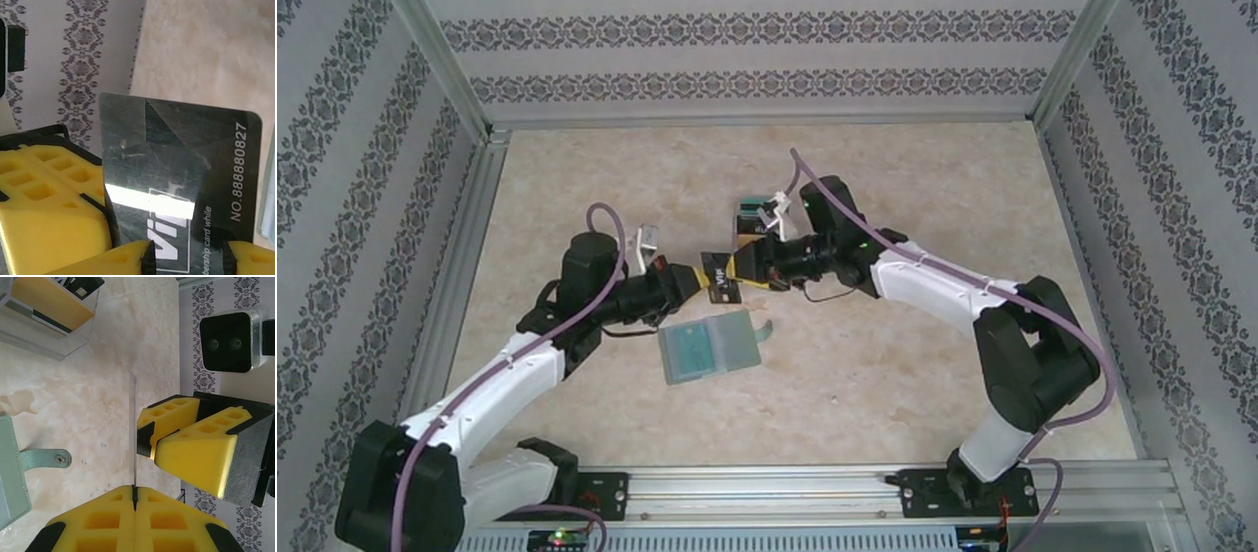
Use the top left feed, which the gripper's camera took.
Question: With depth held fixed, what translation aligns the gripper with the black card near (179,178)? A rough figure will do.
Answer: Move the gripper 3 mm left and 18 mm up.

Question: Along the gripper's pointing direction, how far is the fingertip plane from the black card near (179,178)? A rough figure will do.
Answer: 12 mm more.

